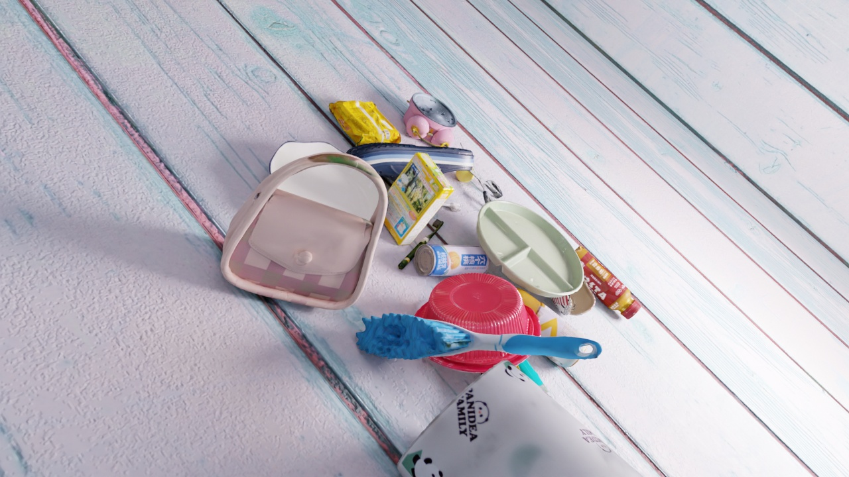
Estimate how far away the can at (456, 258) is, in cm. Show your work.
Edge pixels: (413, 260), (488, 260)
True size across the line of sight ≈ 12.9 cm
Size in the image = 488 − 413 = 75 px
Focal length ≈ 610 px
Depth = focal length × true size ÷ size in the image = 610 × 12.9 ÷ 75 = 104.9 cm
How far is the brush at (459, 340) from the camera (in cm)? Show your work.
Edge pixels: (356, 342), (598, 343)
True size across the line of sight ≈ 30.7 cm
Size in the image = √((598 − 356)² + (343 − 342)²) = 242 px
Depth = focal length × true size ÷ size in the image = 610 × 30.7 ÷ 242 = 77.4 cm
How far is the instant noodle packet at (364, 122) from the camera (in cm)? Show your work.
Edge pixels: (329, 103), (400, 142)
True size across the line of sight ≈ 16.0 cm
Size in the image = √((400 − 329)² + (142 − 103)²) = 81 px
Depth = focal length × true size ÷ size in the image = 610 × 16.0 ÷ 81 = 120.5 cm
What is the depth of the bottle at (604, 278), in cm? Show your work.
Edge pixels: (575, 250), (639, 310)
True size across the line of sight ≈ 18.0 cm
Size in the image = √((639 − 575)² + (310 − 250)²) = 88 px
Depth = focal length × true size ÷ size in the image = 610 × 18.0 ÷ 88 = 124.8 cm
